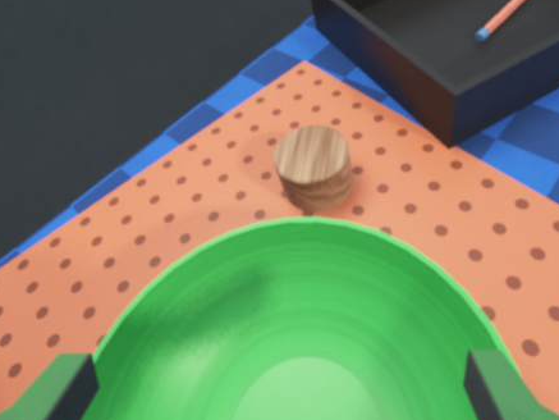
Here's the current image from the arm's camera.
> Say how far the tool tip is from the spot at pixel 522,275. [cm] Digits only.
17.7
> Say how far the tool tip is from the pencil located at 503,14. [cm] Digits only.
37.2
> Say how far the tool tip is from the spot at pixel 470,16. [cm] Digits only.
38.1
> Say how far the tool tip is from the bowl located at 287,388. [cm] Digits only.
11.6
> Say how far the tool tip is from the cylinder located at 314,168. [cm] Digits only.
16.0
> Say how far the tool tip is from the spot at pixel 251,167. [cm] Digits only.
21.9
